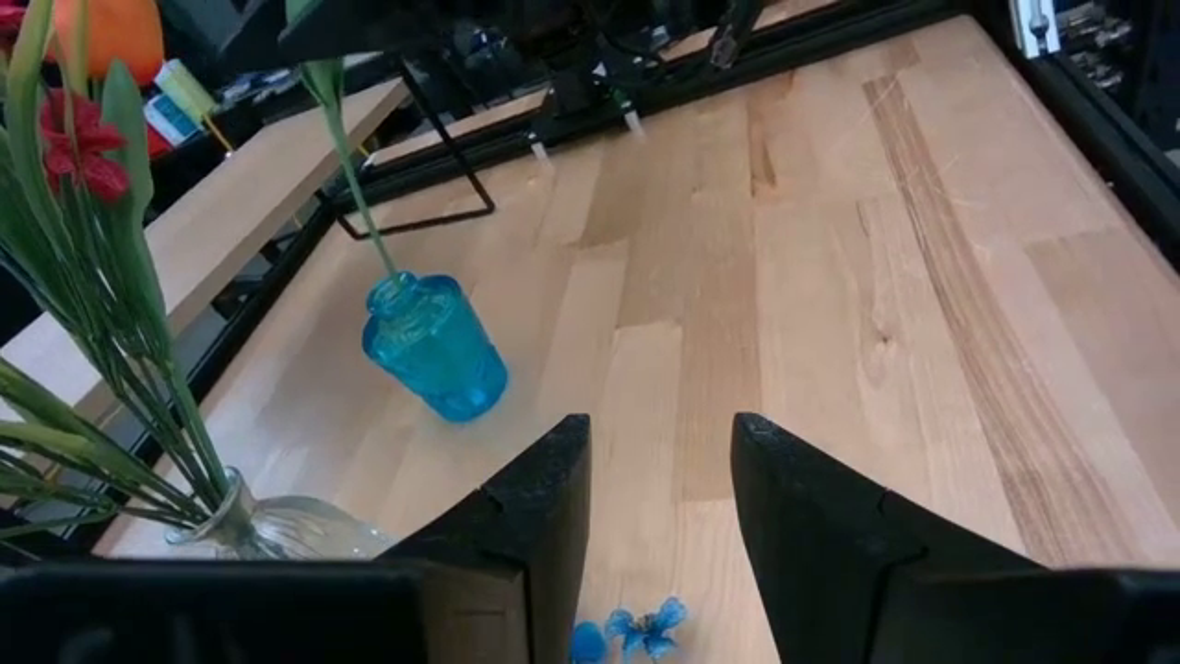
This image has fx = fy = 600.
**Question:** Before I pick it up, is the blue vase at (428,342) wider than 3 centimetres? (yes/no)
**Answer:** Yes

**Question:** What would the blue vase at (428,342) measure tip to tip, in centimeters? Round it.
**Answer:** About 11 centimetres

